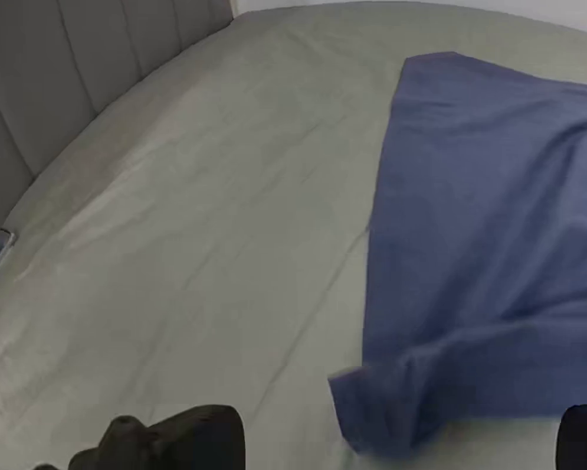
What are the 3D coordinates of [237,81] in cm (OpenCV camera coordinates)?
(-9.4, -22.3, 47.0)

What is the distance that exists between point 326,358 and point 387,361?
0.034m

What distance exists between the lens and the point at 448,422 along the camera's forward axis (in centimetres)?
13.5

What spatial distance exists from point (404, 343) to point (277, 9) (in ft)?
3.461

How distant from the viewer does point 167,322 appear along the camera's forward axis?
8.39 inches

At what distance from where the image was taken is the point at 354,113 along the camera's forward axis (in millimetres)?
338

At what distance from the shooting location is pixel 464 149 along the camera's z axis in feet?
0.866

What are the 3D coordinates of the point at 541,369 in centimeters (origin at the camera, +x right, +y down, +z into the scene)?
(12.1, 7.0, 12.7)

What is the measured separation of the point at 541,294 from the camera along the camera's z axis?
0.510 feet

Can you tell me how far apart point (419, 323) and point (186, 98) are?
0.453m

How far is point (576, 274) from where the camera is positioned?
15.5 centimetres

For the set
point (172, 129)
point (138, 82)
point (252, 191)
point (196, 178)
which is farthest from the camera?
point (138, 82)

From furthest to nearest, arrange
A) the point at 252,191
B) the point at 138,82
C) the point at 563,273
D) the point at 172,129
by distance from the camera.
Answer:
the point at 138,82, the point at 172,129, the point at 252,191, the point at 563,273

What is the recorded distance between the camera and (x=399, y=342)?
0.538ft

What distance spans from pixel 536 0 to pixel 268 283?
108.0 cm

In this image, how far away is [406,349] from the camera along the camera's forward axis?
0.520 ft

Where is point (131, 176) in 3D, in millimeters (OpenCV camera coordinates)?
(-181, -63, 349)

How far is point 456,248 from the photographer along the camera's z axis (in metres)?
0.193

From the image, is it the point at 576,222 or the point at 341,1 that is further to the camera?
the point at 341,1

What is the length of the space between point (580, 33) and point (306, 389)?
110.6cm

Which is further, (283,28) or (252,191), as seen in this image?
(283,28)

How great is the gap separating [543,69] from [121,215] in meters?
0.601

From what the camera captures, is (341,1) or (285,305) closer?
(285,305)
